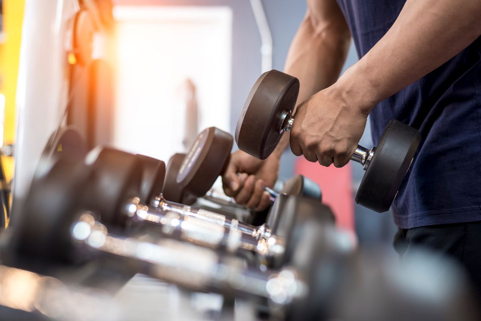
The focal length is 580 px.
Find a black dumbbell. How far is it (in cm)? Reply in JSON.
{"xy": [279, 120], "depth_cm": 88.0}
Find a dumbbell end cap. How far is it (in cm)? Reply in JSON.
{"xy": [266, 113], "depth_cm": 84.5}
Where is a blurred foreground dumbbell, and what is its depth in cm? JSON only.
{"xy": [186, 219], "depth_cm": 71.4}
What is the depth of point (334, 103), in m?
0.845
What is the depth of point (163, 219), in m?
0.714
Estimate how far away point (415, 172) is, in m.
0.927
